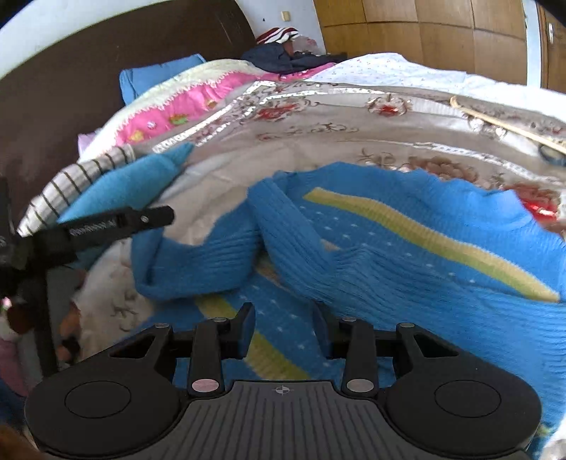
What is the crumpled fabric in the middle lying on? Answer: A bed with a floral sheet
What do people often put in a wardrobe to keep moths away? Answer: Cedar or lavender
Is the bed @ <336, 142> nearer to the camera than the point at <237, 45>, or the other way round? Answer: The bed @ <336, 142>.
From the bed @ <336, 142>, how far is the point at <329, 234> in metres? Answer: Approx. 0.197 m.
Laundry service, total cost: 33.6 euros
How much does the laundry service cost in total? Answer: The laundry service costs 33.6 euros in total.
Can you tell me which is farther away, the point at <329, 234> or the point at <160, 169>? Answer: The point at <160, 169>.
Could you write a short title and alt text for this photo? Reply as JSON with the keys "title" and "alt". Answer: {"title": "Blue fabric on a bed", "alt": "Crumpled blue fabric lies on a bed with a floral sheet, with black gripper parts in the foreground."}
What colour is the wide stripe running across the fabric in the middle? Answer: Olive yellow
